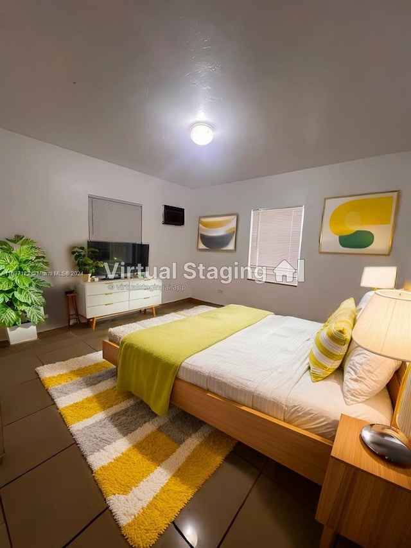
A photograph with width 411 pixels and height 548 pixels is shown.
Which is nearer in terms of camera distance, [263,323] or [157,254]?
[263,323]

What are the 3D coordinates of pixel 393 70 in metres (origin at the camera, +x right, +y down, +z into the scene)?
(1.37, -1.48, 1.53)

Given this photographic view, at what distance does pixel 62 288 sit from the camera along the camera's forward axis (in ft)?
10.6

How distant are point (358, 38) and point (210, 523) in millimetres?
2862

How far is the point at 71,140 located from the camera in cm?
277

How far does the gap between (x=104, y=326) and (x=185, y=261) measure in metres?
2.29

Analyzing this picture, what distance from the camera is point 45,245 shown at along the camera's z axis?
2992 mm

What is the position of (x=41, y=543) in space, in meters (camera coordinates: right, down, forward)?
(-0.72, 1.18, 0.92)

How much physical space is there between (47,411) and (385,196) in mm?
4415

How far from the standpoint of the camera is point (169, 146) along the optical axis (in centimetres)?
283

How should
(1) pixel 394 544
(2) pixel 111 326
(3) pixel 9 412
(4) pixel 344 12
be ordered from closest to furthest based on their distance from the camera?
(1) pixel 394 544 → (4) pixel 344 12 → (3) pixel 9 412 → (2) pixel 111 326

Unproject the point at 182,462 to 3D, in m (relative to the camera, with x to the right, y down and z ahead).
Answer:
(-0.14, 1.16, 1.29)

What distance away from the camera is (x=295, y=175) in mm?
3521

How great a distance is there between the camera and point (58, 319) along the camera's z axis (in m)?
3.22

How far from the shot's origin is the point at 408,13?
1.18 m

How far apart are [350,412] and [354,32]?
219 centimetres

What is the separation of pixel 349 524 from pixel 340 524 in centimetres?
3

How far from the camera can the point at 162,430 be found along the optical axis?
1.52m

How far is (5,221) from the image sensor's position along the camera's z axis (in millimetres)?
2666

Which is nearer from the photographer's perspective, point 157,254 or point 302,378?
point 302,378

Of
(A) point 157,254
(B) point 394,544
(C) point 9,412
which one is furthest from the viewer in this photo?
(A) point 157,254

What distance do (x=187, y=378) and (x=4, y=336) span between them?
9.12ft

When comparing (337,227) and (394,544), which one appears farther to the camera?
(337,227)
